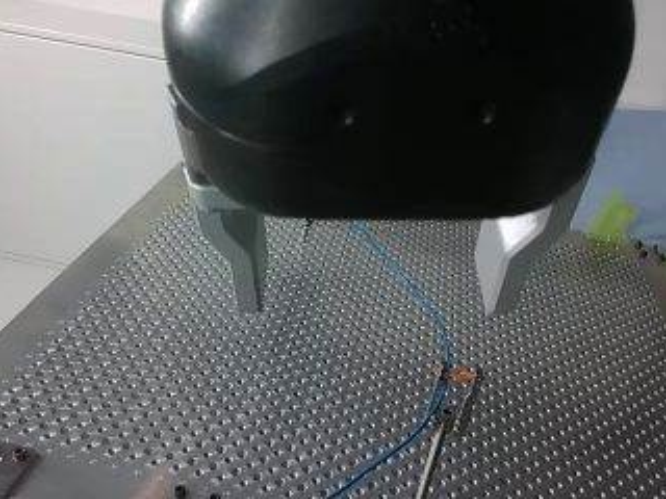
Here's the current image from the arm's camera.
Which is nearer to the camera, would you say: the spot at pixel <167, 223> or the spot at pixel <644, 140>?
The spot at pixel <167, 223>.

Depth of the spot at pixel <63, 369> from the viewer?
63.0 cm.

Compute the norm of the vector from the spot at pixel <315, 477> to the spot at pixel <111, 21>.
149.1 cm.

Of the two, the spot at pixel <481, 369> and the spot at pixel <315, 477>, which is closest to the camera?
The spot at pixel <315, 477>.

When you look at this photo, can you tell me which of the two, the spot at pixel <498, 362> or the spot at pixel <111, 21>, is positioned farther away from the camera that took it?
The spot at pixel <111, 21>.

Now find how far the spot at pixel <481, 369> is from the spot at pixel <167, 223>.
48.0 cm.

